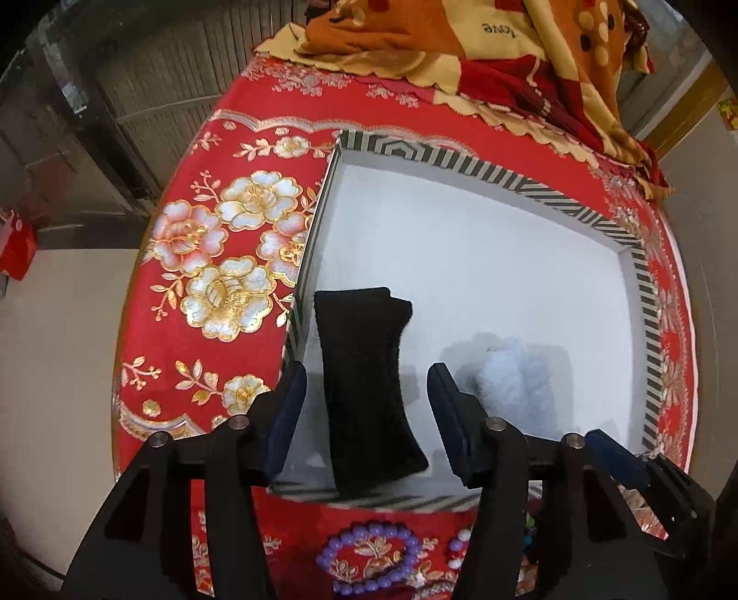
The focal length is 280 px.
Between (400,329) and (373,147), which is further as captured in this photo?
(373,147)

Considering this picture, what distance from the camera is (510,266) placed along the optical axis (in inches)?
7.80

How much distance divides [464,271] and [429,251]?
2.9 cm

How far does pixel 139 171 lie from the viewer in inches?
29.29

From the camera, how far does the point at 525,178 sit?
0.606ft

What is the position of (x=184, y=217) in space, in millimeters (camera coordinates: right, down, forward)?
(-132, -62, 171)

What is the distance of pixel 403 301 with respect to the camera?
0.161 meters

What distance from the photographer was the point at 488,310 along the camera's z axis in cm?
18.5

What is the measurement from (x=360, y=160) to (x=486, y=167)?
0.097 m

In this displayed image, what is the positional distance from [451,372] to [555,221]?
0.180 m

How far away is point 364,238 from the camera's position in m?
0.189

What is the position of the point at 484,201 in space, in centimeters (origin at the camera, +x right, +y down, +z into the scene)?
(9.9, -8.3, 21.2)

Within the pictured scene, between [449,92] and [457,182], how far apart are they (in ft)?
0.533

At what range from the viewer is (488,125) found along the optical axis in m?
0.256

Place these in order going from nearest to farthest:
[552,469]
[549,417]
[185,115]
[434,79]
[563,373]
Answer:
[552,469]
[549,417]
[563,373]
[434,79]
[185,115]

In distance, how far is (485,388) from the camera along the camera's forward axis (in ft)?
0.442

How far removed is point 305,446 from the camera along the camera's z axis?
147 millimetres

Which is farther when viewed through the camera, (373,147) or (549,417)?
(373,147)

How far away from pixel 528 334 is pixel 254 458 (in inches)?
7.56

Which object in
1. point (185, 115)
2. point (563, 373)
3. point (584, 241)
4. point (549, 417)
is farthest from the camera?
point (185, 115)

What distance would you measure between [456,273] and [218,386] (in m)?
0.173

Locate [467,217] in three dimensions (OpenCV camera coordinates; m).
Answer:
(0.080, -0.066, 0.205)

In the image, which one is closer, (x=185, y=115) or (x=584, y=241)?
(x=584, y=241)
